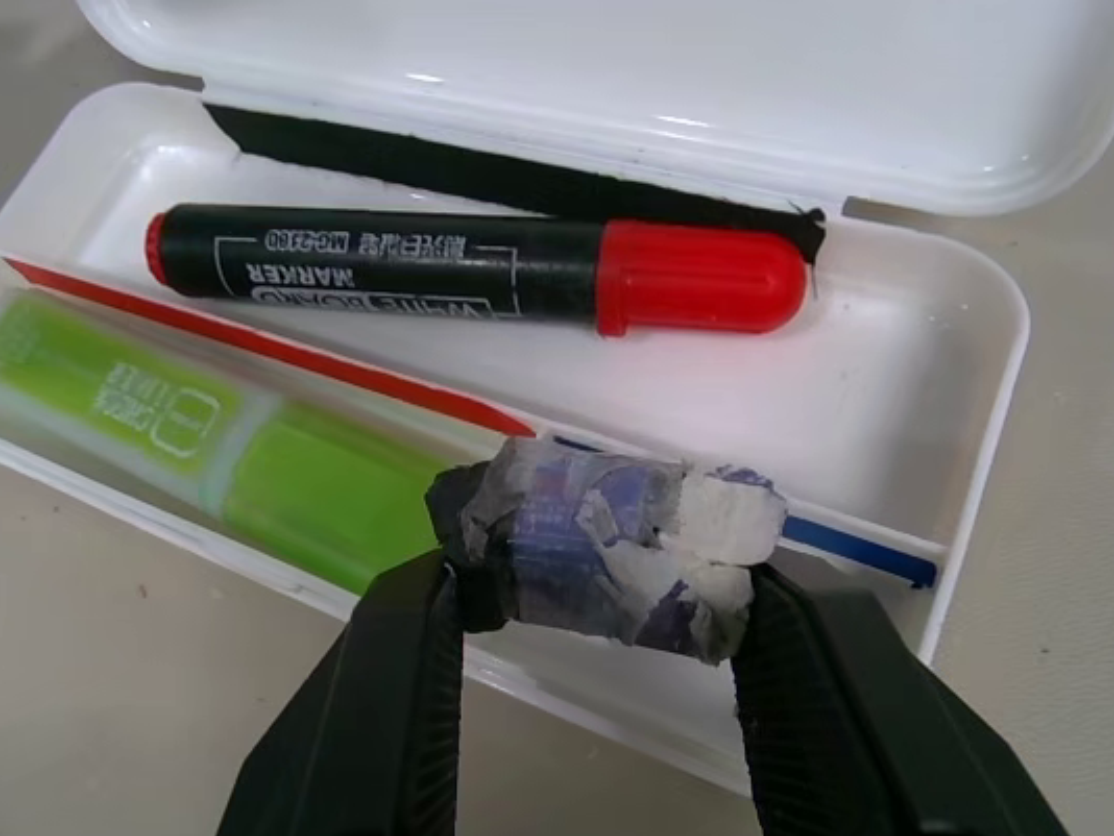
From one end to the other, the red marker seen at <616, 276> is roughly 12.3cm.
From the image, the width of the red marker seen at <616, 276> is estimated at 1.7cm.
